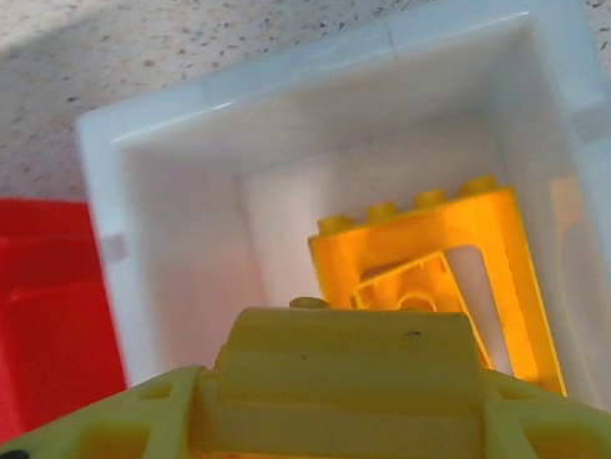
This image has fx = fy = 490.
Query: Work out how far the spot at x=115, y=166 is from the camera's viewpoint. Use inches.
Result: 4.8 inches from the camera.
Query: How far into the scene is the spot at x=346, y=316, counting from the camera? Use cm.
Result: 8.9 centimetres.
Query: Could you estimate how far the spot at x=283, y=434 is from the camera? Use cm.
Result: The camera is 7.9 centimetres from the spot at x=283, y=434.
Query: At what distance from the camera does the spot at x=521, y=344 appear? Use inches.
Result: Somewhere near 6.3 inches.
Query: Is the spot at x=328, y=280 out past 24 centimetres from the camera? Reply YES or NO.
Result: NO
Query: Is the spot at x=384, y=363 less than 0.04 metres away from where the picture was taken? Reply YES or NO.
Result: NO
